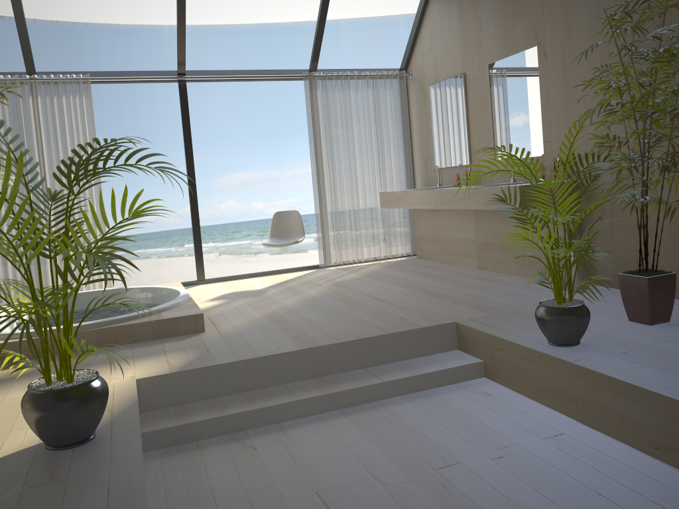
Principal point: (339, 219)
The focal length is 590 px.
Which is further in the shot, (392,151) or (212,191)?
(212,191)

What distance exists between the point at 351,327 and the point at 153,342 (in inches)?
48.7

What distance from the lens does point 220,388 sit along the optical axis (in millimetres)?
3059

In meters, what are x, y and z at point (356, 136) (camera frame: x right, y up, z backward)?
(0.18, 0.90, -6.41)

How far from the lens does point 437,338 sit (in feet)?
11.5

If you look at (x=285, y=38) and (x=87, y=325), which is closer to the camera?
(x=87, y=325)

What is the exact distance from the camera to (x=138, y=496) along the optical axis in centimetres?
175

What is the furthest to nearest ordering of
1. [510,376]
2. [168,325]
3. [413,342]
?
[168,325] > [413,342] > [510,376]

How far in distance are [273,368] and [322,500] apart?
1.08 m

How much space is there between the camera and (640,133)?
10.0ft

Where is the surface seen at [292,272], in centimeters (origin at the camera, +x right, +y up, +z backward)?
(-50, -56, -628)

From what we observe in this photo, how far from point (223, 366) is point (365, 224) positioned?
3.57m

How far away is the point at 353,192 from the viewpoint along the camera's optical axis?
6432 millimetres

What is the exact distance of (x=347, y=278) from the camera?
5585 mm

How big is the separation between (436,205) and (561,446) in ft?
10.0

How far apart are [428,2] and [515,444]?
4841 millimetres

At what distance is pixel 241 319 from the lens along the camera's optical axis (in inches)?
162

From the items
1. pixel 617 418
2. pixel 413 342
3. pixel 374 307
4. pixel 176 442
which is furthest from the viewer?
pixel 374 307

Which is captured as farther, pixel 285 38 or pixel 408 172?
pixel 285 38

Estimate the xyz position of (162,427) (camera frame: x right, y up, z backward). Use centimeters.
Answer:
(-82, -96, -272)

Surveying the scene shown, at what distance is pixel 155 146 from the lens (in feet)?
51.1

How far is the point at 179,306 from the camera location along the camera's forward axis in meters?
4.13

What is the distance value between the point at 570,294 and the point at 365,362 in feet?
3.86
